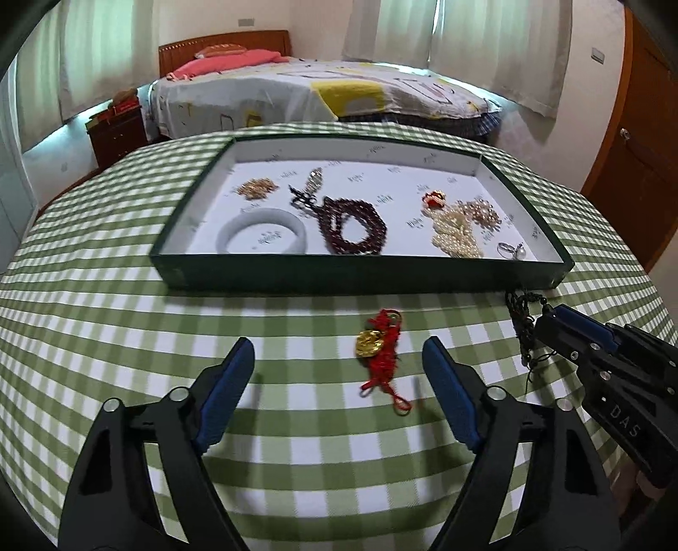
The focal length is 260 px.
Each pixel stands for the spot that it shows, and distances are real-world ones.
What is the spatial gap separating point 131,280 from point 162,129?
1795mm

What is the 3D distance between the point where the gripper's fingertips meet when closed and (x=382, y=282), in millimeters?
47

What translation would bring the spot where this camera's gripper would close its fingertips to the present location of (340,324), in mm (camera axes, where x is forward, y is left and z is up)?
(21, -1, 5)

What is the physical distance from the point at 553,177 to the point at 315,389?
1808 millimetres

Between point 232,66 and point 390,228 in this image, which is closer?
point 390,228

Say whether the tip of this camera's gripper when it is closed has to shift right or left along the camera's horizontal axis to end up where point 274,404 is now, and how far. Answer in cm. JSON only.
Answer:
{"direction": "left", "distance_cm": 3.2}

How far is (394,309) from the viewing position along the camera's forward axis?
0.160m

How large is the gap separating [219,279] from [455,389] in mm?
138

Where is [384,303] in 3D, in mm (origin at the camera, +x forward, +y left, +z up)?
(162, -28, -19)

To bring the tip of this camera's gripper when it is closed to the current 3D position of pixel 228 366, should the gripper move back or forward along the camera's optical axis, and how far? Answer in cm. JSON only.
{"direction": "back", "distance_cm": 4.6}

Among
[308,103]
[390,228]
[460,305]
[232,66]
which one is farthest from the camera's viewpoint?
[232,66]

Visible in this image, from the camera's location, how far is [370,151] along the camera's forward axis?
0.949 ft

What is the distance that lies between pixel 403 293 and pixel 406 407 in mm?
75

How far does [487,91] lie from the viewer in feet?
3.573

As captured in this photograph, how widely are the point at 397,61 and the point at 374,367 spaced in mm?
1975

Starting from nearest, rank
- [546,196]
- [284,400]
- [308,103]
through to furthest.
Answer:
[284,400] < [546,196] < [308,103]

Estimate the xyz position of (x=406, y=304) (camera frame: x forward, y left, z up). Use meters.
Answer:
(0.163, -0.042, -0.020)

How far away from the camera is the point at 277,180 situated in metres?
0.254

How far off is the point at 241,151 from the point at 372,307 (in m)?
0.247

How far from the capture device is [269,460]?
9.6cm

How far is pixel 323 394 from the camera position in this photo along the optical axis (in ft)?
0.399

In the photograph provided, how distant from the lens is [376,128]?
45.7 cm

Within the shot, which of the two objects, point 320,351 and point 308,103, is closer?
point 320,351

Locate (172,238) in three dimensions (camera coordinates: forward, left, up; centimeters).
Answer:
(15.9, 11.9, 2.5)

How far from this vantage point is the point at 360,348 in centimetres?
13.4

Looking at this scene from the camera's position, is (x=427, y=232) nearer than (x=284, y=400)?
No

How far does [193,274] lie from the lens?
0.142 meters
